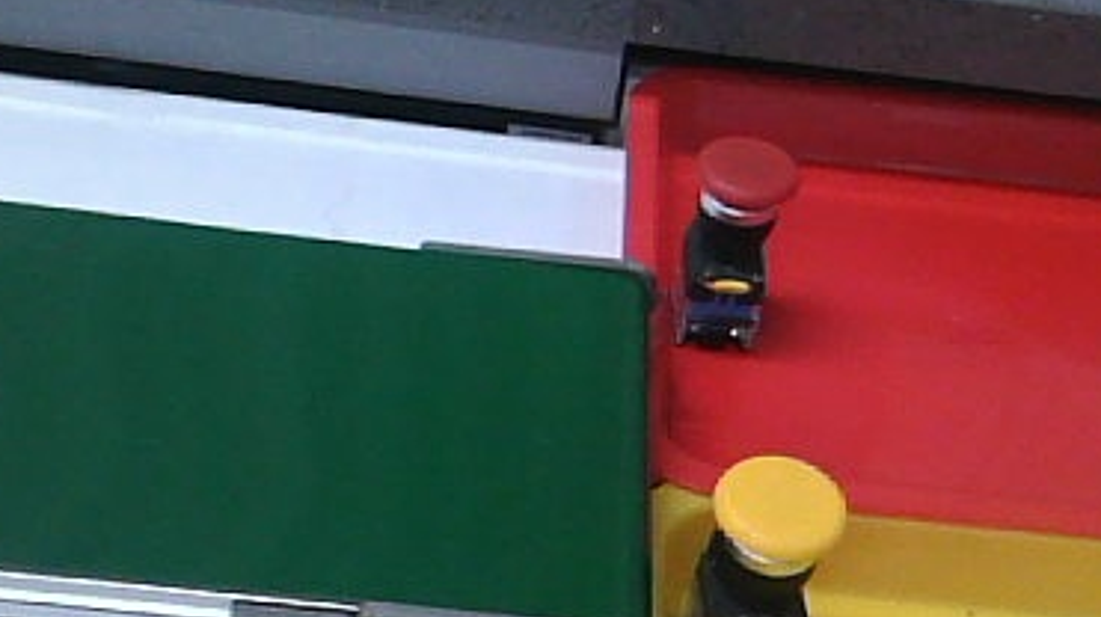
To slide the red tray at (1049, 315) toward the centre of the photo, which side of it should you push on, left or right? right
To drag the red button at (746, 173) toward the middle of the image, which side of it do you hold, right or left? left
